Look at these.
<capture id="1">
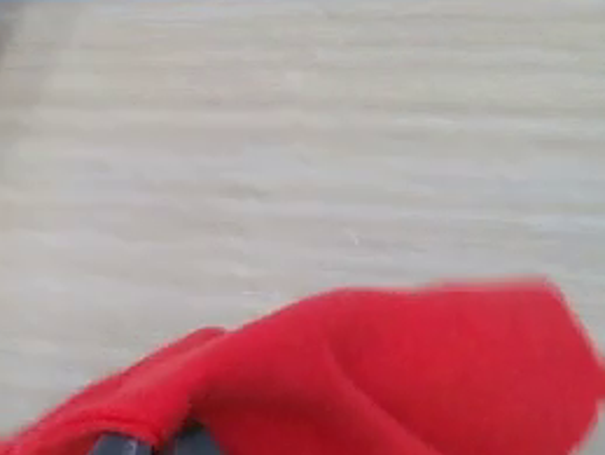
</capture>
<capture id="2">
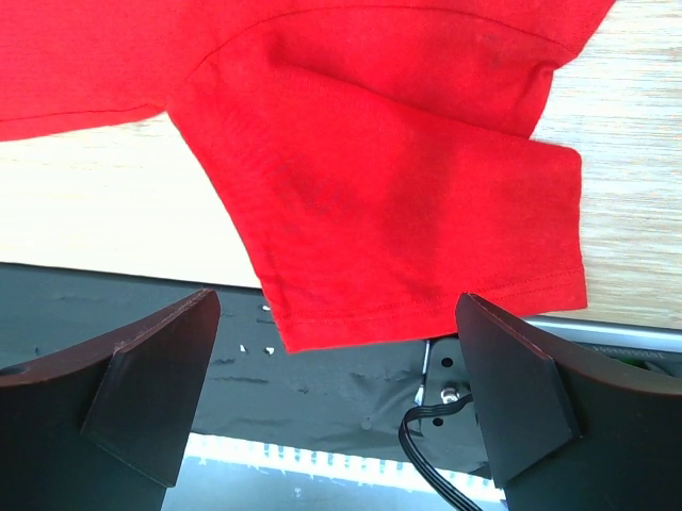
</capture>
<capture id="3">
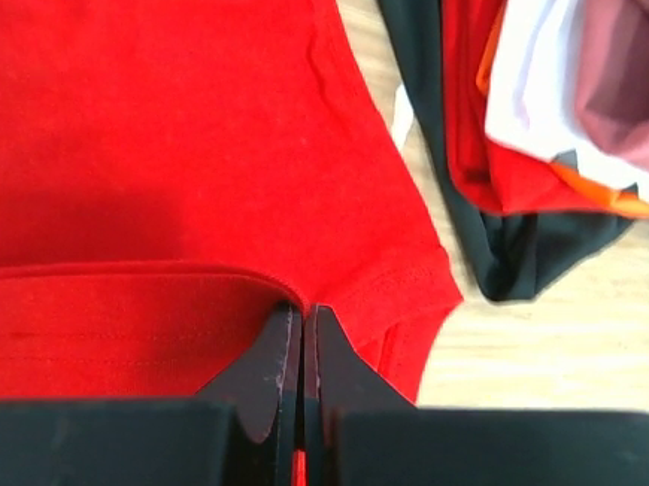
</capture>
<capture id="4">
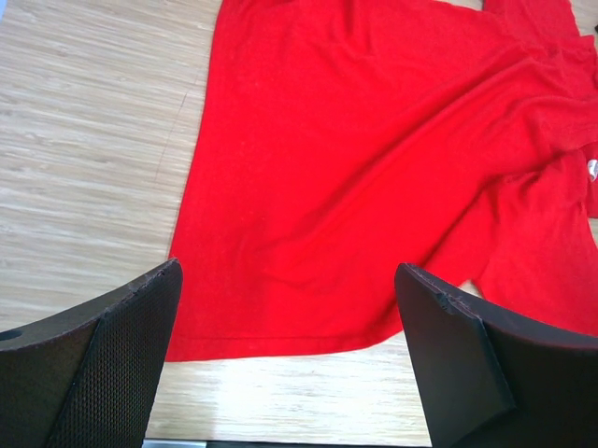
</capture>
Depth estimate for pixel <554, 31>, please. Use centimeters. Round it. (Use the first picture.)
59
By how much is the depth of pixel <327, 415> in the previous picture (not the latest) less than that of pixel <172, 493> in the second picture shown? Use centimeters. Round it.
22
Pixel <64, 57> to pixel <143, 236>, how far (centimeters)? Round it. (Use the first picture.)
17
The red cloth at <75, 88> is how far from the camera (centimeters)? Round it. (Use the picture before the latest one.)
18
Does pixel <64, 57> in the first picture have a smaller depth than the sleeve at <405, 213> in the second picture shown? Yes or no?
no
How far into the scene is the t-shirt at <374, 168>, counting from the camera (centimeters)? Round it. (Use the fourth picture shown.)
42
